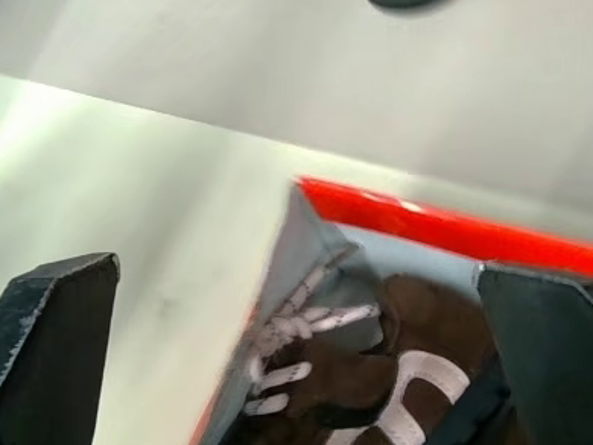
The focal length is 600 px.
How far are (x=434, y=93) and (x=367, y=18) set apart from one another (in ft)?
0.23

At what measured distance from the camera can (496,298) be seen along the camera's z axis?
0.10 meters

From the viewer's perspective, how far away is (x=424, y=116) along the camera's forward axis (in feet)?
0.99

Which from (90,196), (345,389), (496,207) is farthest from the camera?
(90,196)

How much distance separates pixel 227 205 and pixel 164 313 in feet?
0.21

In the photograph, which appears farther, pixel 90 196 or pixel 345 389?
pixel 90 196

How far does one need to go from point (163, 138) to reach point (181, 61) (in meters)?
0.06

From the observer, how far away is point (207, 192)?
1.032 feet

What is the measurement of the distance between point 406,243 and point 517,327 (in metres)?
0.12

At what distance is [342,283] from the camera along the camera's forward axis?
235 millimetres

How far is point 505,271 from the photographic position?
0.10 meters

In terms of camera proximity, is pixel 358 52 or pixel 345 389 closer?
pixel 345 389

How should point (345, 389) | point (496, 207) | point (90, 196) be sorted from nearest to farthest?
point (345, 389), point (496, 207), point (90, 196)

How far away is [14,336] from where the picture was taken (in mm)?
65

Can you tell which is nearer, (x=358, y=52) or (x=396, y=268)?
(x=396, y=268)

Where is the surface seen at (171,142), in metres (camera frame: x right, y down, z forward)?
(-0.071, -0.046, 0.339)

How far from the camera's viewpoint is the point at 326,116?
12.55 inches

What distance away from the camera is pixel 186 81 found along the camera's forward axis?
0.36 metres

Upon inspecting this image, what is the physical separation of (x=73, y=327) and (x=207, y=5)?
0.35 m

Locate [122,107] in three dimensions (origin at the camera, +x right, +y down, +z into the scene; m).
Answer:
(-0.107, -0.071, 0.366)

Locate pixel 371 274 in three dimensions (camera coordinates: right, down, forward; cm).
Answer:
(2.8, 2.0, 23.0)

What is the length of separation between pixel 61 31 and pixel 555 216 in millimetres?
348

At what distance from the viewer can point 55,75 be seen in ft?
1.31
